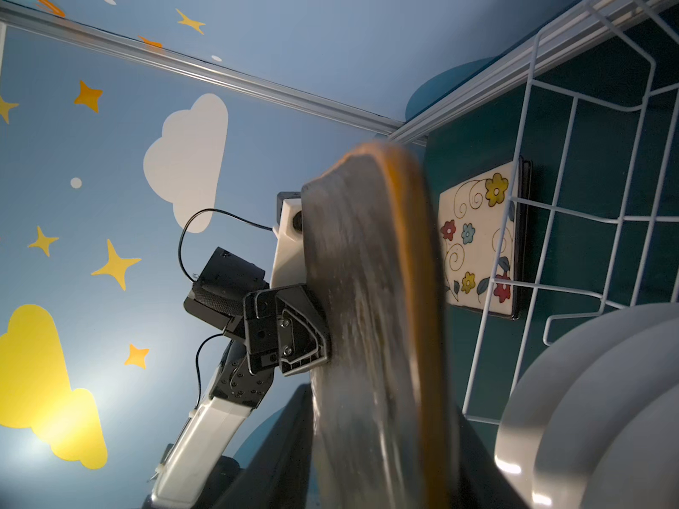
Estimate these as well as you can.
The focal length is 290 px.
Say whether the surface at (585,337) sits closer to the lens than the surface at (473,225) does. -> yes
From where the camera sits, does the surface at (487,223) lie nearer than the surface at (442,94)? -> yes
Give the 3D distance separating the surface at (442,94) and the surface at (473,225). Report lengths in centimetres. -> 27.2 cm
